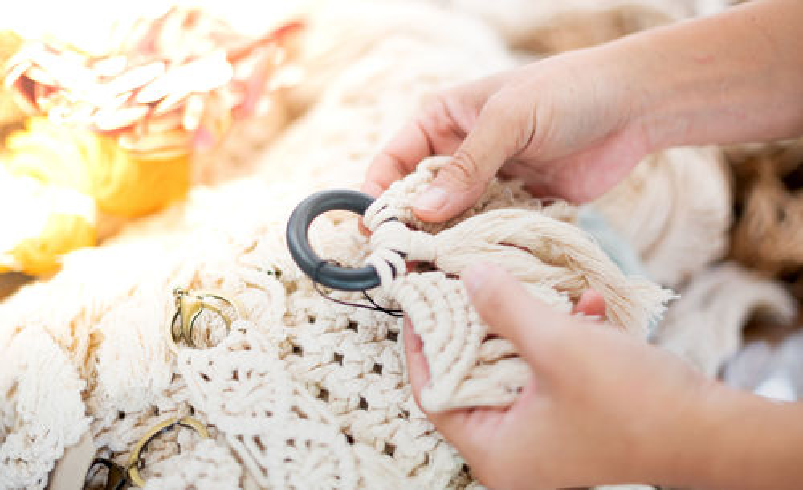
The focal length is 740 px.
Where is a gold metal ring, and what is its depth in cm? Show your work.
Position in the image: (156, 434)
Edge pixels: (127, 469), (195, 418)
Apparent size = √((195 - 127)² + (469 - 418)²) = 85 px
Real size ≈ 3.5 cm
Depth = focal length · real size / apparent size = 740 · 3.5 / 85 = 30.5 cm
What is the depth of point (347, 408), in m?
0.32
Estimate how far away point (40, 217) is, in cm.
36.6
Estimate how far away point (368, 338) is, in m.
0.34
